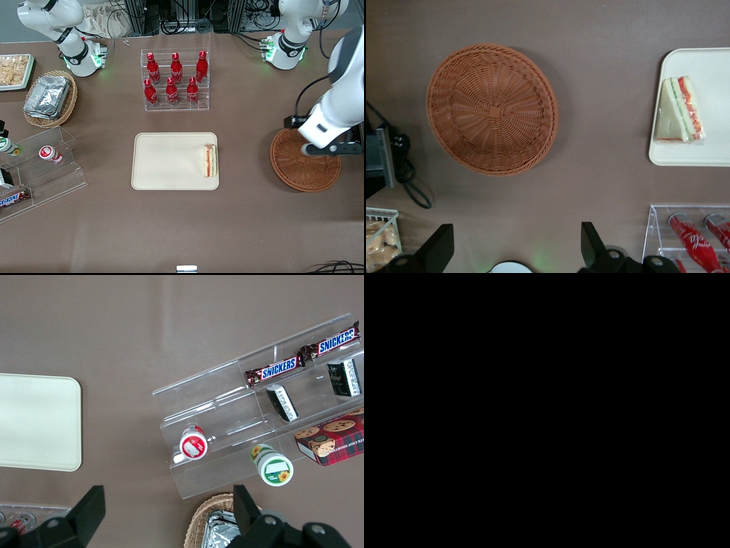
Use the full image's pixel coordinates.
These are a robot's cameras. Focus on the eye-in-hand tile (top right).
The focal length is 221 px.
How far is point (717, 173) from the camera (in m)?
0.543
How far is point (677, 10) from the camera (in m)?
0.432
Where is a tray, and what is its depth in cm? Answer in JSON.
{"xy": [713, 68], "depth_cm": 46.0}
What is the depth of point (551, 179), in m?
0.585
